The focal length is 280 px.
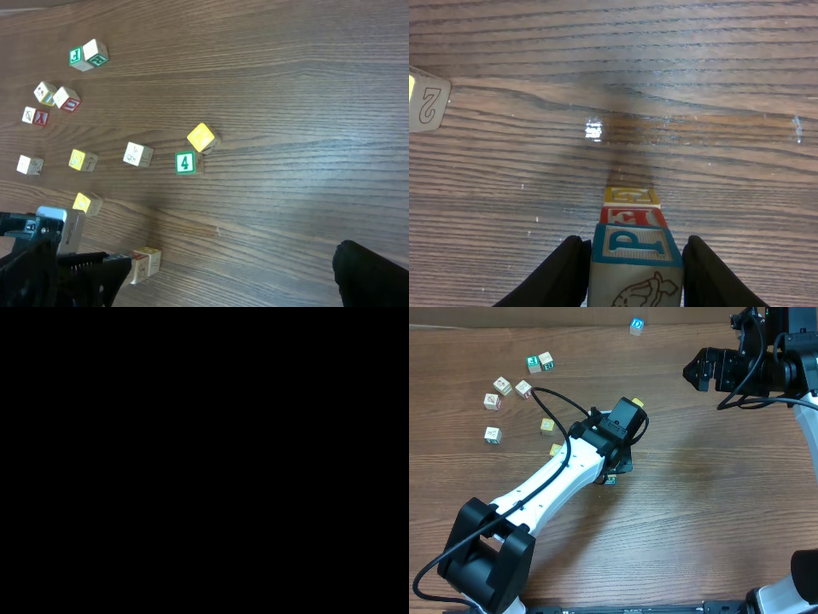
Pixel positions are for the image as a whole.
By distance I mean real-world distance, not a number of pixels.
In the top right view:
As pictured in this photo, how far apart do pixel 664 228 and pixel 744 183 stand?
0.09 meters

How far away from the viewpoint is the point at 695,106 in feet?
0.54

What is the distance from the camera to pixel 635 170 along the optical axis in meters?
0.17

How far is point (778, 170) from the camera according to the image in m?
0.17

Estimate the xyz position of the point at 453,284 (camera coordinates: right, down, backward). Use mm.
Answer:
(-105, 86, -185)

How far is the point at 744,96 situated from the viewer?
0.529ft

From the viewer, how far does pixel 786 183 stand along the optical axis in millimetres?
169

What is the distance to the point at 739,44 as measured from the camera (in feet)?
0.52

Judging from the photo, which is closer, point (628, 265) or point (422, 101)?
point (628, 265)

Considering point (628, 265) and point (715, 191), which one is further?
point (715, 191)

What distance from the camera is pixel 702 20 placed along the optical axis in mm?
156

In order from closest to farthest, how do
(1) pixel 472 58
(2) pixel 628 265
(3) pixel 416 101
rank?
(2) pixel 628 265, (3) pixel 416 101, (1) pixel 472 58

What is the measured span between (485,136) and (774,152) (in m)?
0.18

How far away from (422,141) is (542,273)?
14.7cm

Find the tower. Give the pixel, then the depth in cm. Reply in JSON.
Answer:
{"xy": [637, 261], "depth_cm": 8.7}

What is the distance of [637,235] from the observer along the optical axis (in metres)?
0.10

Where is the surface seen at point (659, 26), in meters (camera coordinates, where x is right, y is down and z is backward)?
(0.027, -0.073, -0.157)

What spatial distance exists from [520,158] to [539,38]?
0.07 m
